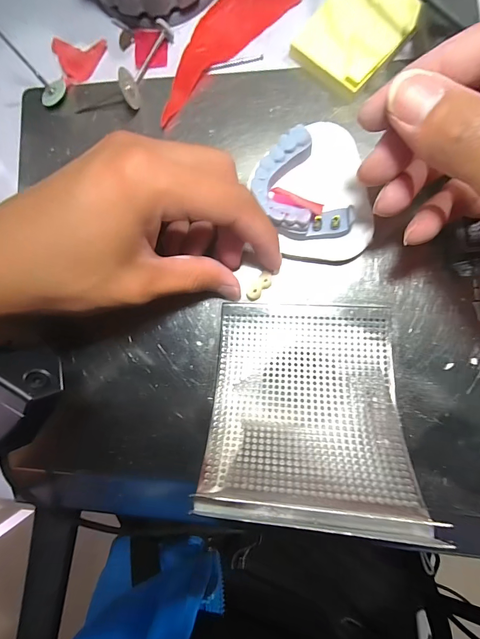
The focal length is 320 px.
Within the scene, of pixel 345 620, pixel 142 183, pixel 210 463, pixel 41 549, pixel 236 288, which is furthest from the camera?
pixel 41 549

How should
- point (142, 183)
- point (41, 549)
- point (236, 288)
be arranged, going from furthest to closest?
1. point (41, 549)
2. point (236, 288)
3. point (142, 183)

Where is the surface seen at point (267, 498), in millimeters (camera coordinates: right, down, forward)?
(12, 80, 138)

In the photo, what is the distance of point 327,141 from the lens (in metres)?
0.192

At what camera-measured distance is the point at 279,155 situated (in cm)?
18.0

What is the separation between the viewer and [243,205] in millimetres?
152

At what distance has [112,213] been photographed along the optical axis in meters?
0.131

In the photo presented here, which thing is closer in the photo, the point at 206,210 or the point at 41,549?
the point at 206,210

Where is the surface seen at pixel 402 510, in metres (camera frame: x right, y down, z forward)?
(0.068, 0.081, 0.132)

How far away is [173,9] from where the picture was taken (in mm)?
209

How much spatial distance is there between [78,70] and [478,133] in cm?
24.5

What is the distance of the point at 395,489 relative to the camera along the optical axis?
0.140 m

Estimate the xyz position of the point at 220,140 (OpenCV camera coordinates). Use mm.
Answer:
(-13, -115, 209)

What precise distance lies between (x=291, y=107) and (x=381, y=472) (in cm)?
21.5

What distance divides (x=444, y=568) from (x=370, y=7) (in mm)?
1455

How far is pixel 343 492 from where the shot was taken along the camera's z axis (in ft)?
0.458

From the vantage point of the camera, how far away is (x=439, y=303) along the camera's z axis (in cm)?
19.1

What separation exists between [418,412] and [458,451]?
31mm

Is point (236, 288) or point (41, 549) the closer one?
point (236, 288)

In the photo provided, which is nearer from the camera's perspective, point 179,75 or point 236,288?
point 236,288

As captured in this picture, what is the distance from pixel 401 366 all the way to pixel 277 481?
10.2cm

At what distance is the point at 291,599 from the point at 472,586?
1088mm

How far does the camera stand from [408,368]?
19.0 centimetres
